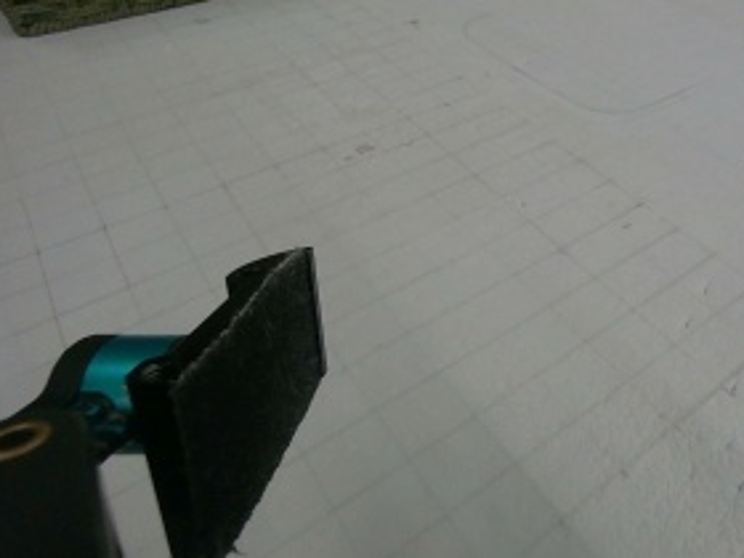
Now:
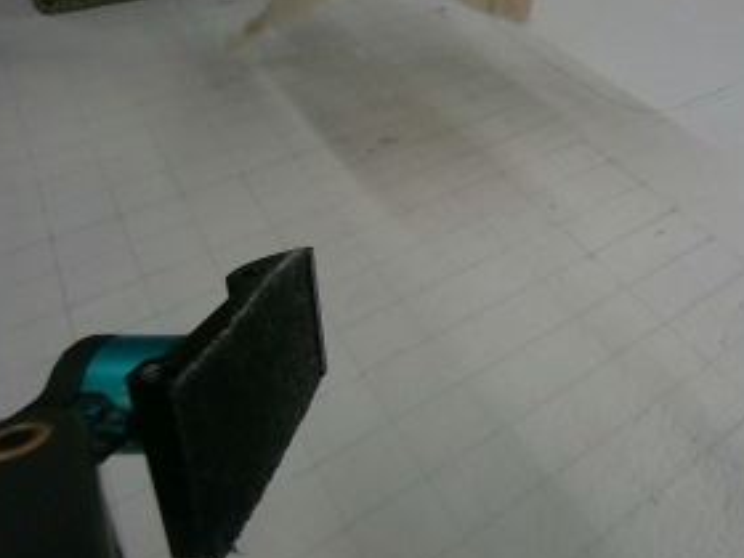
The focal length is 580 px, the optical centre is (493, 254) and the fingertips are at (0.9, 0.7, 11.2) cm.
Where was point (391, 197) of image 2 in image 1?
[369, 202]
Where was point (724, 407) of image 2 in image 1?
[689, 385]
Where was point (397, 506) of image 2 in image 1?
[380, 489]
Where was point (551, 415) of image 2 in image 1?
[526, 399]
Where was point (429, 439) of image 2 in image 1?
[409, 426]
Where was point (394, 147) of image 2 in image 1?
[371, 154]
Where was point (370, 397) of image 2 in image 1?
[353, 389]
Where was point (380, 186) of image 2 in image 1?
[358, 191]
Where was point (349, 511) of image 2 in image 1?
[335, 496]
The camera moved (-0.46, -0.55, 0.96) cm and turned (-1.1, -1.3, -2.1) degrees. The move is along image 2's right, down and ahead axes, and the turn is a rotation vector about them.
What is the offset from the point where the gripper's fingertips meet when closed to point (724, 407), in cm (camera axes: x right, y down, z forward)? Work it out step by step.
Same point in image 1: (689, 385)
Lens distortion: small
Without the rotation = (689, 385) rotated by (1.1, 1.3, 2.1) degrees = (698, 382)
Parallax in x = 698 - 724 = -26 px
Pixels from centre = 698 - 493 = 205 px
Depth = (focal length * move right - pixels from centre * move ahead) / parallax = (580 * (-0.46) - 205 * 0.96) / (-26) = (-266.8 - 196.8) / (-26) = -463.6 / (-26) = 17.8 cm
Right of the camera = (x - centre x) * depth / focal length = (724 - 493) * 17.8 / 580 = 7.1 cm
Down from the camera = (y - centre y) * depth / focal length = (407 - 254) * 17.8 / 580 = 4.7 cm
From the fingertips = (right, down, depth) - fingertips = (7.1, 4.7, 17.8) - (0.9, 0.7, 11.2) = (6.2, 4.0, 6.6) cm
Would closing now pinch that exact spot? no
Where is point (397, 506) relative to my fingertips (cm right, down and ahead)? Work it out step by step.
Same point in image 1: (380, 489)
Lens distortion: small
Without the rotation = (380, 489) rotated by (1.1, 1.3, 2.1) degrees = (386, 471)
Parallax in y = 471 - 506 = -35 px
Pixels from centre = 471 - 254 = 217 px
Depth = (focal length * move down - pixels from centre * move ahead) / parallax = (580 * (-0.55) - 217 * 0.96) / (-35) = (-319 - 208.32) / (-35) = -527.32 / (-35) = 15.1 cm
Right of the camera = (x - centre x) * depth / focal length = (397 - 493) * 15.1 / 580 = -2.5 cm
Down from the camera = (y - centre y) * depth / focal length = (506 - 254) * 15.1 / 580 = 6.6 cm
From the fingertips = (right, down, depth) - fingertips = (-2.5, 6.6, 15.1) - (0.9, 0.7, 11.2) = (-3.4, 5.9, 3.9) cm
Would closing now pinch that exact spot? no
